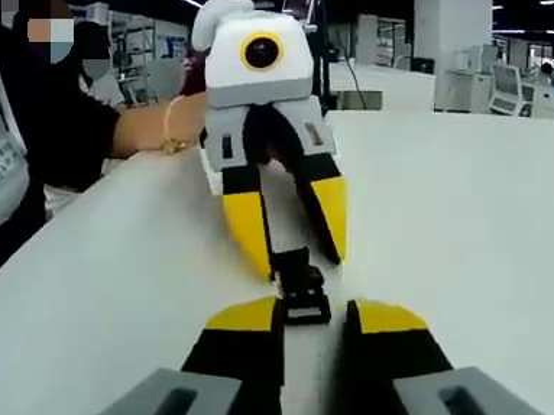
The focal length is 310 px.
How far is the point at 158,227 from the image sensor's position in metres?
0.240

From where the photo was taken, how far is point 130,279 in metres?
0.182

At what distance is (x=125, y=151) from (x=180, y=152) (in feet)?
0.347

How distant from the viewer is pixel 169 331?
14.7cm

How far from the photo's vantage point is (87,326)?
0.467 feet

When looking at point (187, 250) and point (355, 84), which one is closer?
point (187, 250)

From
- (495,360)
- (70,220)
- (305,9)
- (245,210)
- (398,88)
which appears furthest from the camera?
(398,88)

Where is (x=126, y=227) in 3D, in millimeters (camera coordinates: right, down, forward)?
(-128, 19, 237)

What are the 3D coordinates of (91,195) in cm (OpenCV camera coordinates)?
(-20.3, -0.7, 29.0)

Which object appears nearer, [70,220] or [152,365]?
[152,365]

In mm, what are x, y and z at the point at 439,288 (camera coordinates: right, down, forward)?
(95, 51, 161)

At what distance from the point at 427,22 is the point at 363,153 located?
4.792m

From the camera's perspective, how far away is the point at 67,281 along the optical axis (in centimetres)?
17.3

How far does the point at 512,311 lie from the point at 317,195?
14.3 centimetres

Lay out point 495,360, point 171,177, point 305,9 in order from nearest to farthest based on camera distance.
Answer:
point 495,360 → point 171,177 → point 305,9

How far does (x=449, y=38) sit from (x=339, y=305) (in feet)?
15.516

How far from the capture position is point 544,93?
1.886 metres

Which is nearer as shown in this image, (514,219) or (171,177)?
(514,219)

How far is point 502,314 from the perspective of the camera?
13.2cm

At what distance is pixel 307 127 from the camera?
21.0cm

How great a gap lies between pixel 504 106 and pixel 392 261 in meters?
3.318

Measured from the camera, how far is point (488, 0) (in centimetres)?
295.2

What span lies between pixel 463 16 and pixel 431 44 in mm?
696
